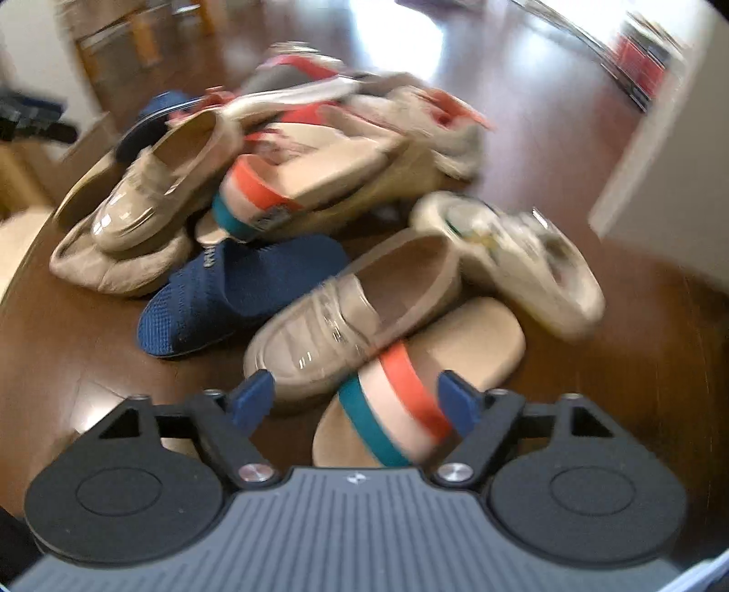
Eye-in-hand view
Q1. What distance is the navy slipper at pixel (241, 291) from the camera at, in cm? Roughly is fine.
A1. ~32 cm.

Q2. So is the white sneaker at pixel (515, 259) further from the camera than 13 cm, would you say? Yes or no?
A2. Yes.

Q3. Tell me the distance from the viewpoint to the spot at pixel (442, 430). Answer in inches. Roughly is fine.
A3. ~10 in.

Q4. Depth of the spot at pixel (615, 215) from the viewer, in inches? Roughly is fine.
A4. ~10 in.

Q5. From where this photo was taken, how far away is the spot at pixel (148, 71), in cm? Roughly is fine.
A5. ~73 cm.

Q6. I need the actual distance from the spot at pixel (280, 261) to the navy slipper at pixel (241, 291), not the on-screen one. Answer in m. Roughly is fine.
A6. ~0.06 m.

